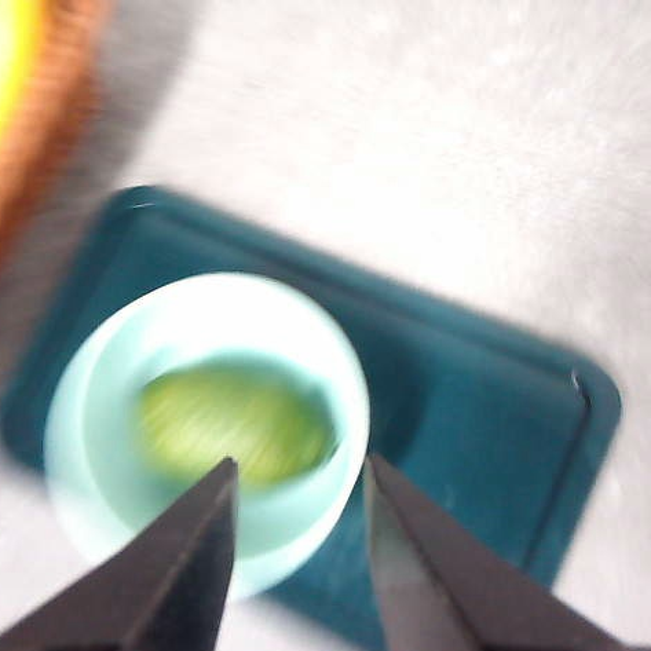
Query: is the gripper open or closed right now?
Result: it's open, with a gap between the two fingers.
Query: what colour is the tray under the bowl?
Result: dark teal
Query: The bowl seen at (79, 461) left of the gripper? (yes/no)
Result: yes
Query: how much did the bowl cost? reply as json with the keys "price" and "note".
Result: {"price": null, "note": "can't tell the bowl's price from a photo"}
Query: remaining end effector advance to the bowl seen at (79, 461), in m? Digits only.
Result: 0.107
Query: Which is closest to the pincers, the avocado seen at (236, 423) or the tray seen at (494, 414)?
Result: avocado
